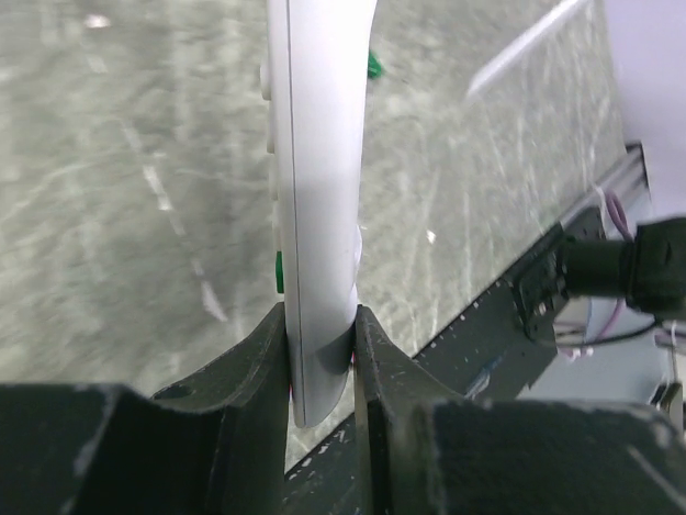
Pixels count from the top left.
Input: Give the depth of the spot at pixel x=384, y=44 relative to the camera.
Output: 11.8 in
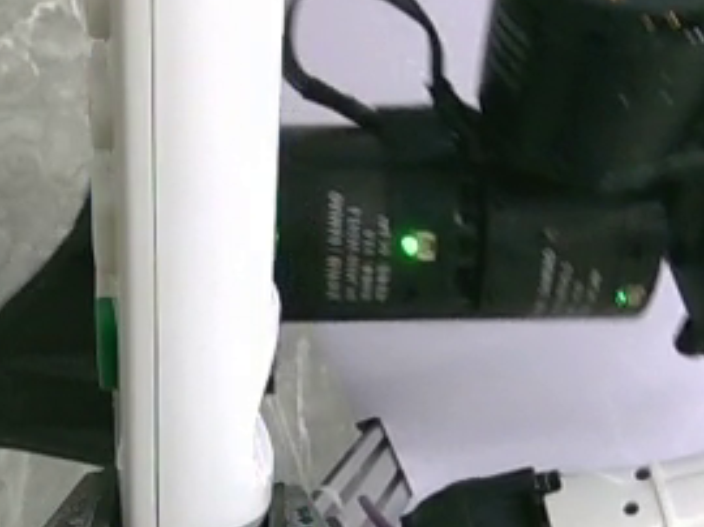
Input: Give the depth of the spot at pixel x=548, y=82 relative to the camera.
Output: 9.3 in
